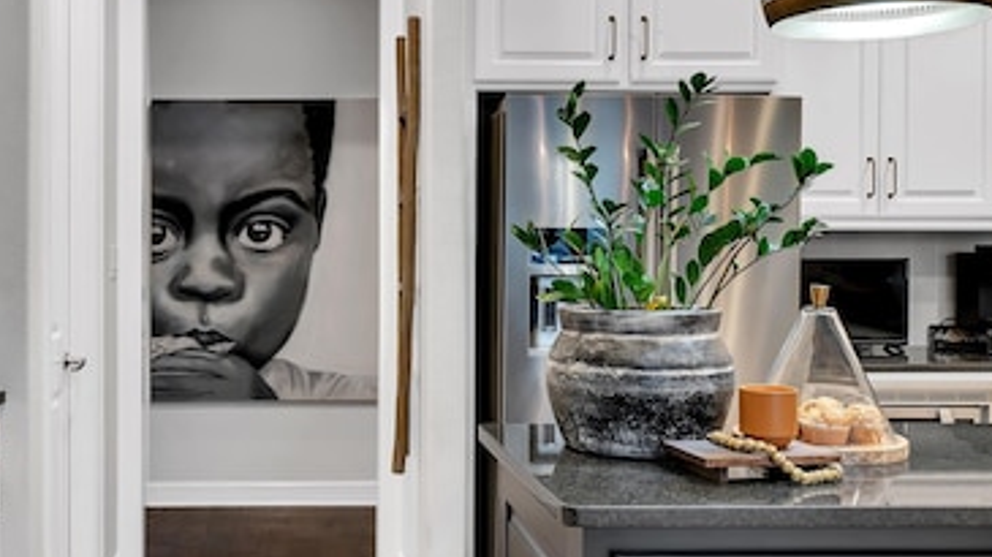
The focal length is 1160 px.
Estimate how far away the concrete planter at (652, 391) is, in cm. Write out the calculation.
Opposite edges: (545, 383), (737, 383)
Physical size ≈ 32.2 cm
Size in pixels = 737 - 545 = 192 px
Depth = focal length · physical size / size in pixels = 1160 · 32.2 / 192 = 194.5 cm
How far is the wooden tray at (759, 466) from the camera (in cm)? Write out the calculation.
Opposite edges: (662, 454), (840, 477)
Physical size ≈ 27.8 cm
Size in pixels = √((840 - 662)² + (477 - 454)²) = 179 px
Depth = focal length · physical size / size in pixels = 1160 · 27.8 / 179 = 180.2 cm
